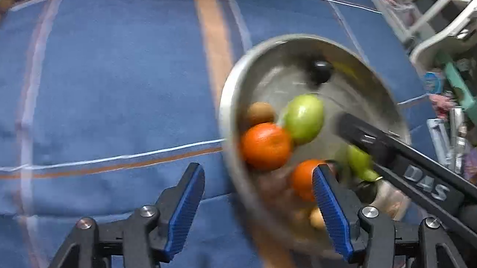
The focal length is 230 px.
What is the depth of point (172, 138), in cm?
17.3
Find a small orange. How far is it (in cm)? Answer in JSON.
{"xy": [265, 144], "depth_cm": 16.8}
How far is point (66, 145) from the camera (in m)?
0.136
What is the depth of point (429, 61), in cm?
44.1
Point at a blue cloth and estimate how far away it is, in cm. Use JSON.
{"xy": [85, 103], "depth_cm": 15.6}
